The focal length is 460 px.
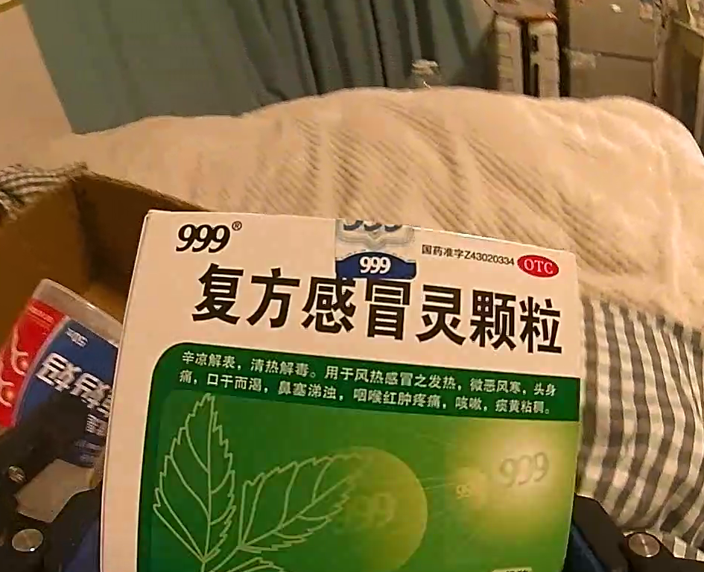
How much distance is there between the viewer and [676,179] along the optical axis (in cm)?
49.5

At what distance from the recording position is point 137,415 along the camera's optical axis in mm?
77

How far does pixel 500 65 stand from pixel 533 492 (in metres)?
2.017

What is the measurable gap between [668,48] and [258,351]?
7.802 feet

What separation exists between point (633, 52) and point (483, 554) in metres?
2.167

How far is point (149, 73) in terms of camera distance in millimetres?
1388

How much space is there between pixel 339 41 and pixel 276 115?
187.1 cm

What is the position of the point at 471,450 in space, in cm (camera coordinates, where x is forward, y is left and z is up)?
(7.8, -2.2, -3.0)

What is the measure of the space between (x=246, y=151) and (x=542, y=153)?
0.443 meters

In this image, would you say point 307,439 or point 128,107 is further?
point 128,107

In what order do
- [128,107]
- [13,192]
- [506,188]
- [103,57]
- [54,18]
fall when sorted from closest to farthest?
[506,188], [13,192], [54,18], [103,57], [128,107]

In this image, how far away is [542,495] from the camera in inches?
2.99

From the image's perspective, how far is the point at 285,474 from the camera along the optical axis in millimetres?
75

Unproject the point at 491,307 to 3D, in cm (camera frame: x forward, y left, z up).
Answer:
(8.7, -2.7, -0.4)

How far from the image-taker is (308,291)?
86 millimetres

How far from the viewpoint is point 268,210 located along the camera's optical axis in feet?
1.961

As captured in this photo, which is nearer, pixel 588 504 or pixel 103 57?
pixel 588 504

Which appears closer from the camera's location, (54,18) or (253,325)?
(253,325)

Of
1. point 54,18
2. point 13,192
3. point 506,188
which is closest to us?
point 506,188

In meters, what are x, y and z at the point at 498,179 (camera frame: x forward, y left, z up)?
(0.519, -0.174, 0.129)

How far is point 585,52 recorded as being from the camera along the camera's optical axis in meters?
1.582

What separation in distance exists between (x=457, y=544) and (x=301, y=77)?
264.8 centimetres

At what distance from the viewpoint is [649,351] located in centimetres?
29.5
